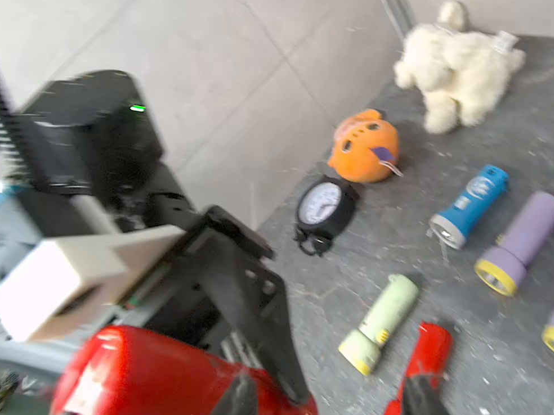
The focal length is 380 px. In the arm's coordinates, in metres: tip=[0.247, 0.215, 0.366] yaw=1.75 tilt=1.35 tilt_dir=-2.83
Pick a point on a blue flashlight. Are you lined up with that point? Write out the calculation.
Blue flashlight: at (452, 224)
Going straight down, the gripper lands: below the picture
Gap right in the picture ≈ -0.006 m
Gap up in the picture ≈ 0.287 m
Picture right, in the arm's axes = (cos(yaw), sin(yaw)) = (cos(1.75), sin(1.75)) = (-0.178, 0.984)
Picture up, in the arm's axes = (-sin(yaw), cos(yaw)) = (-0.984, -0.178)
Move = gap right × picture right + gap up × picture up = -0.006 × (-0.178, 0.984) + 0.287 × (-0.984, -0.178) = (-0.281, -0.057) m
Target = tip + move = (0.247, 0.215) + (-0.281, -0.057) = (-0.034, 0.158) m
Length of the move = √((-0.281)² + (-0.057)²) = 0.287 m
Lined up (within 0.02 m)? 0.287 ≥ 0.02, so no
